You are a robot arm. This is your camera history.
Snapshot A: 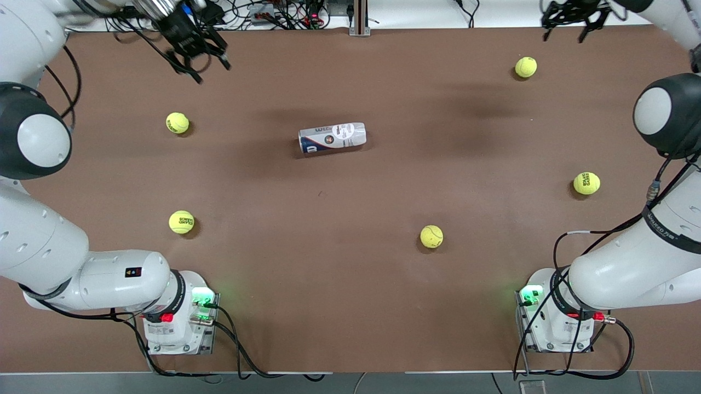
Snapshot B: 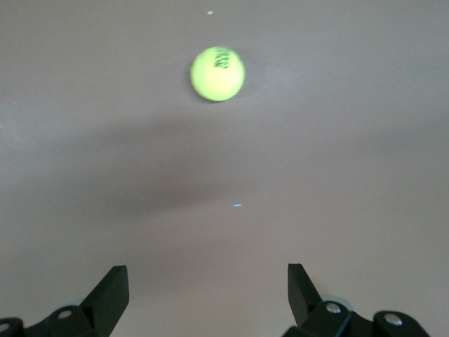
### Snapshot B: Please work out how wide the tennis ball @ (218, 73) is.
~0.070 metres

